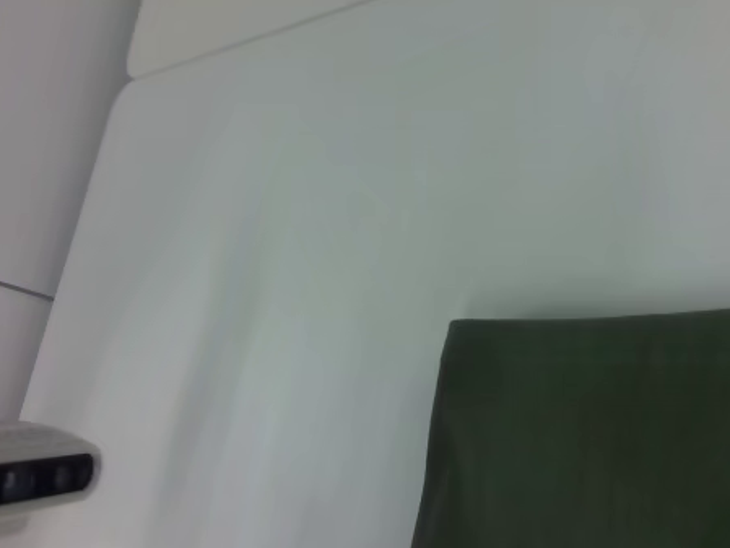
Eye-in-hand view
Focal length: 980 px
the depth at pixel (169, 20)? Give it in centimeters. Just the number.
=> 86.4
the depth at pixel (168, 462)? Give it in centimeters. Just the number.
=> 63.9
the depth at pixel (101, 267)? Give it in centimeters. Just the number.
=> 82.2
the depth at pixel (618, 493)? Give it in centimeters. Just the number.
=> 35.8
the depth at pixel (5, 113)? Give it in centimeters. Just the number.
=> 87.9
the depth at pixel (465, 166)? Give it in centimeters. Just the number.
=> 48.9
